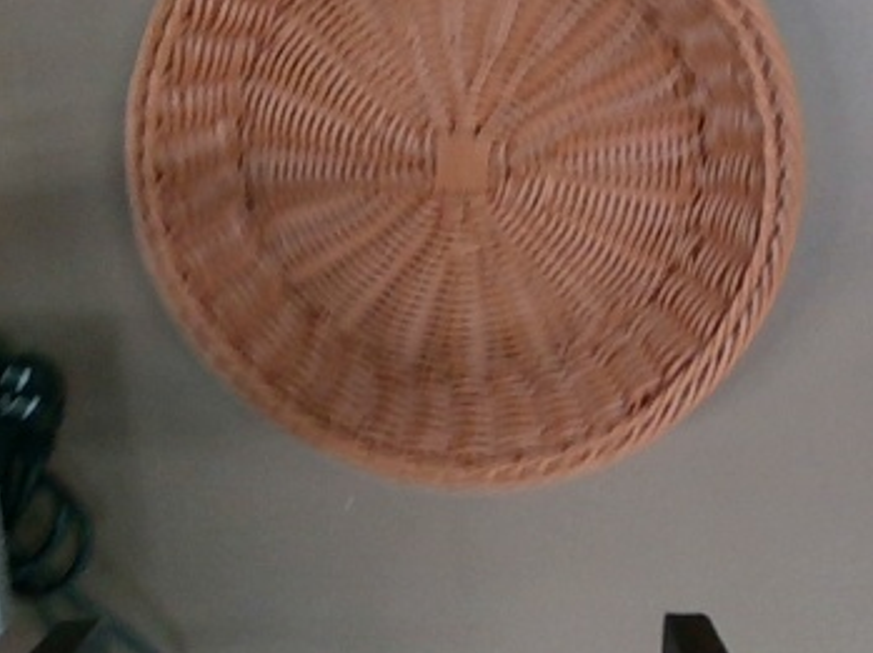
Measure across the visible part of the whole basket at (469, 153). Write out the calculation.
Actual size ≈ 29.0 cm
Edges: (128, 151), (801, 151)
Apparent size = 801 - 128 = 673 px
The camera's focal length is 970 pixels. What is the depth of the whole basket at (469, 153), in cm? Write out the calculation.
Depth = focal length * actual size / apparent size = 970 * 29.0 / 673 = 41.8 cm
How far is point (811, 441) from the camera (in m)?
0.500
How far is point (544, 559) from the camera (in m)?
0.530
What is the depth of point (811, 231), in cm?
47.0
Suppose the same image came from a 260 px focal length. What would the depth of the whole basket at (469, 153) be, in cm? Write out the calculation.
Depth = focal length * actual size / apparent size = 260 * 29.0 / 673 = 11.2 cm
